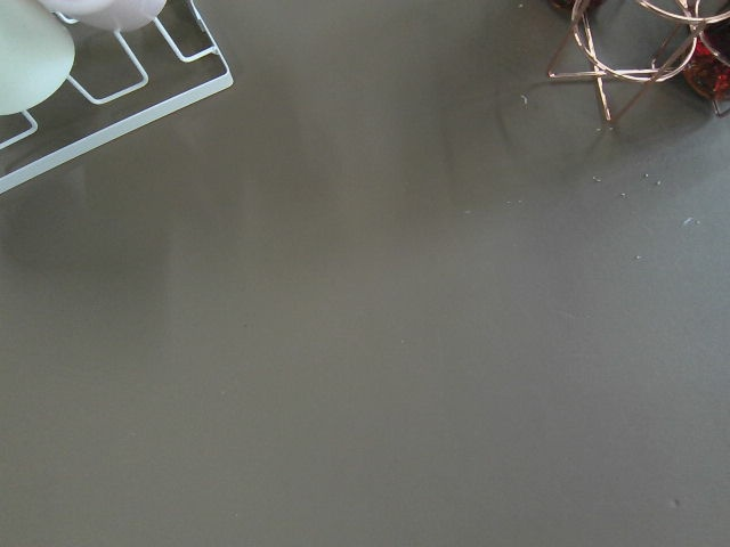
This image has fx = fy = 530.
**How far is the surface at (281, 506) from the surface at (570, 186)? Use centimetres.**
About 30.4 centimeters

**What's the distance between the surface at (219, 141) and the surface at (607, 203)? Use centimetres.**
About 29.3 centimeters

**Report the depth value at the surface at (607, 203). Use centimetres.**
About 39.4 centimeters

